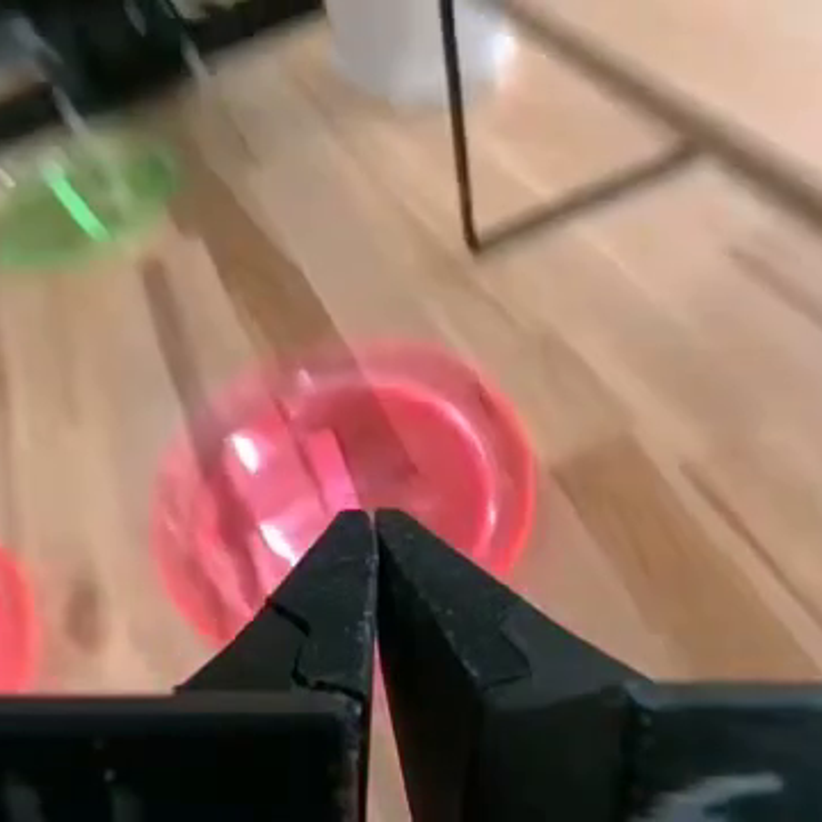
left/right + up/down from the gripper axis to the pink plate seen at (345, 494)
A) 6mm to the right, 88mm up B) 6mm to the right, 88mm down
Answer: B
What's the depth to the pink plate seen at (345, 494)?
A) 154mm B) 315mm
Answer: B
